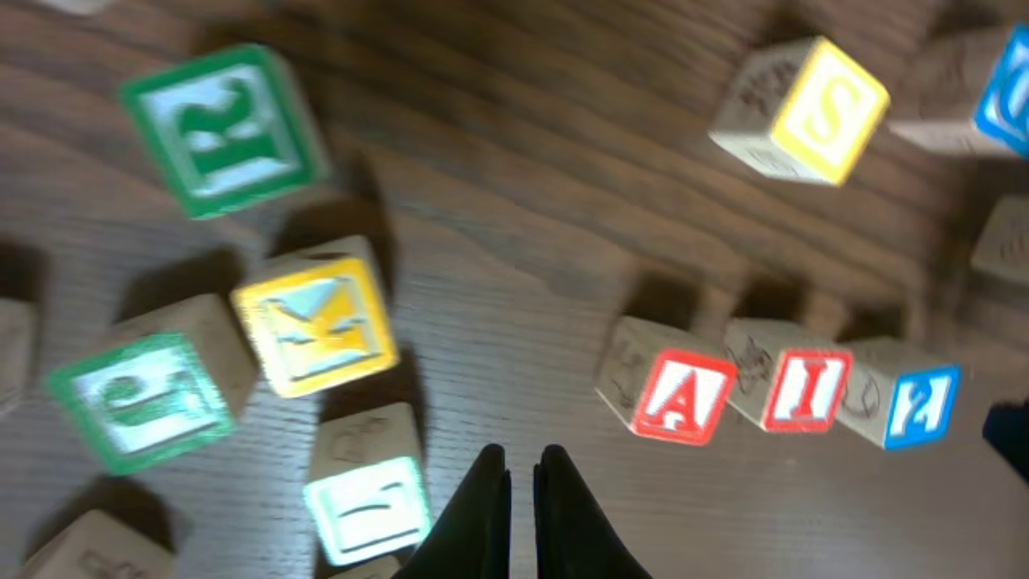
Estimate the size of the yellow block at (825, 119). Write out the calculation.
Real span ≈ 2.9 cm
Edges: (802, 162), (856, 65)
Span in pixels = sqrt((856 - 802)^2 + (162 - 65)^2) = 111 px
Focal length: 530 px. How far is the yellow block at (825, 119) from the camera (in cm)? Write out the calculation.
Distance from the camera = focal length * real span / span in pixels = 530 * 2.9 / 111 = 13.8 cm
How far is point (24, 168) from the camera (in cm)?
12.6
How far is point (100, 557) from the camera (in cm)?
14.4
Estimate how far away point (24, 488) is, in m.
0.147
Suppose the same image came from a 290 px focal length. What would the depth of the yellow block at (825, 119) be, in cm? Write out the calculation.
Distance from the camera = focal length * real span / span in pixels = 290 * 2.9 / 111 = 7.6 cm
